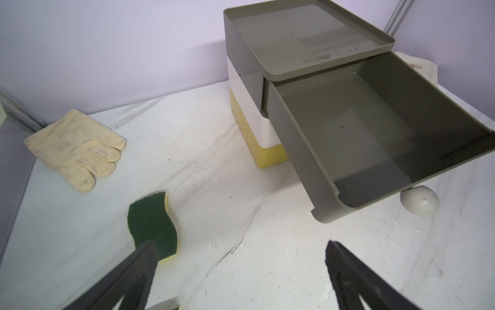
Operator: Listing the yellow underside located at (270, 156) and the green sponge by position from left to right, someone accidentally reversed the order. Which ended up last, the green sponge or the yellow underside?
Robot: the green sponge
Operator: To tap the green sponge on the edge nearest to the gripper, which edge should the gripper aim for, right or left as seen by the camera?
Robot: right
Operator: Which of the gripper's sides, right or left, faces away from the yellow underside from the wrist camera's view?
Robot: left
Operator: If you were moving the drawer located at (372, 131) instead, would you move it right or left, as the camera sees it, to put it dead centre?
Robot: left
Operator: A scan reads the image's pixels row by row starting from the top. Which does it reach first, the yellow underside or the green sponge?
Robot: the yellow underside
